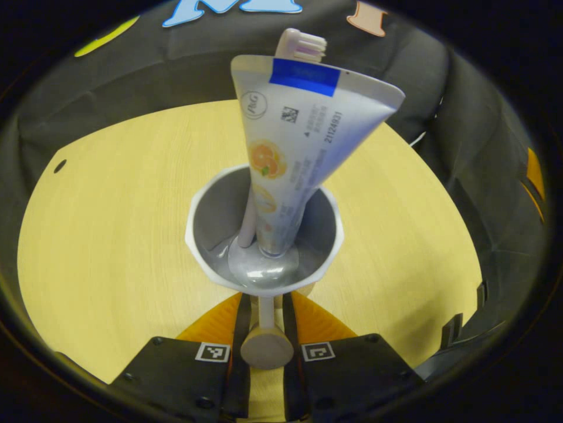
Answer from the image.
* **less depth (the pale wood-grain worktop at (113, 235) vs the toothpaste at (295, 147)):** the toothpaste
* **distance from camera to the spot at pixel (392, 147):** 42.5 cm
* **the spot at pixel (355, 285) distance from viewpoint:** 22.1 cm
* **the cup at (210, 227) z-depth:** 11.5 cm
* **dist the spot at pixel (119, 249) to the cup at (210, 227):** 20.6 cm
